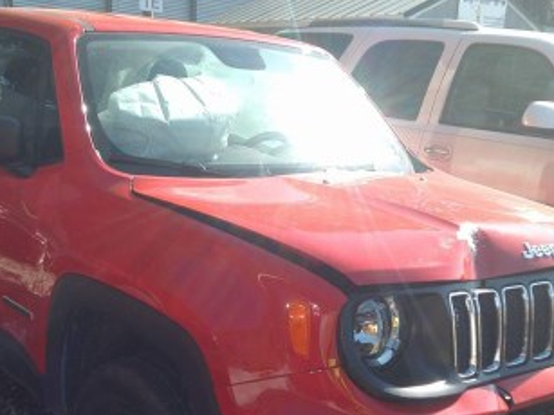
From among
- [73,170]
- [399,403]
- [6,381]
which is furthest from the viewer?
[6,381]

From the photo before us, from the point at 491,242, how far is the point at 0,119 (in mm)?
1832

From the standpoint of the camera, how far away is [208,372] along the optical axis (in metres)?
2.20

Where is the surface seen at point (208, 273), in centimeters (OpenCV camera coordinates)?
(-20, 20, 228)

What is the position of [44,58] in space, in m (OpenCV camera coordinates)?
(-0.97, -0.61, 3.30)

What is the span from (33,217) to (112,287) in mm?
638

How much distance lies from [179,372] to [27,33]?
183 cm

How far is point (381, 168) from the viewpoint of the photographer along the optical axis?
341 centimetres

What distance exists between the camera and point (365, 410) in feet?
6.63

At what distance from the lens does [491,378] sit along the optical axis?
2273mm

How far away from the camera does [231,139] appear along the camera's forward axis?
324 cm

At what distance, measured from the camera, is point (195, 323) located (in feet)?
7.35

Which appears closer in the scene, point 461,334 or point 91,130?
point 461,334

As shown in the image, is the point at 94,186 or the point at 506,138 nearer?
the point at 94,186

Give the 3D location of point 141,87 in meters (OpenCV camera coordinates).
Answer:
(-0.56, -0.49, 3.30)

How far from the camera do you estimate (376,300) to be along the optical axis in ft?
7.02

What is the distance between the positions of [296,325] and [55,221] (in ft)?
4.03

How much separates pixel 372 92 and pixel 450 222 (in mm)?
3880

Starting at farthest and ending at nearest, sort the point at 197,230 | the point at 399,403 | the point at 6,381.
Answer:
the point at 6,381
the point at 197,230
the point at 399,403

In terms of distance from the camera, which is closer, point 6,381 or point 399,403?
point 399,403

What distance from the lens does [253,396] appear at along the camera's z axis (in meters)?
2.11

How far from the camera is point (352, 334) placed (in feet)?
6.79

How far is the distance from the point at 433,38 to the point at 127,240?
13.3 feet
